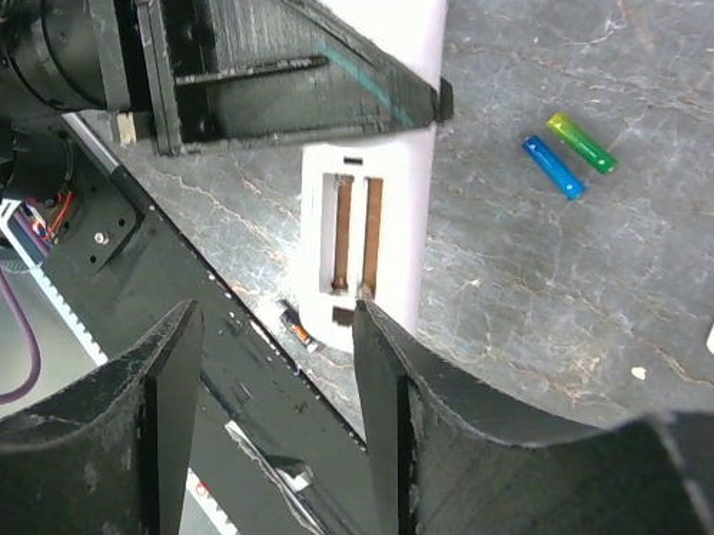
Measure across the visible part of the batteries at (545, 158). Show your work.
True size ≈ 4.3 cm
Endpoints: (527, 137), (578, 195)
Size in the image = √((578 − 527)² + (195 − 137)²) = 77 px
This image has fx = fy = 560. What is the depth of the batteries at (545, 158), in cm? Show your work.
Depth = focal length × true size ÷ size in the image = 560 × 4.3 ÷ 77 = 31.3 cm
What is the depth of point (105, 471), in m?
0.07
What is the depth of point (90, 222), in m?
0.45
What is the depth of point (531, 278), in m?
0.33
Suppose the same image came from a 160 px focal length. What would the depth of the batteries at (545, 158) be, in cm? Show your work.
Depth = focal length × true size ÷ size in the image = 160 × 4.3 ÷ 77 = 8.9 cm
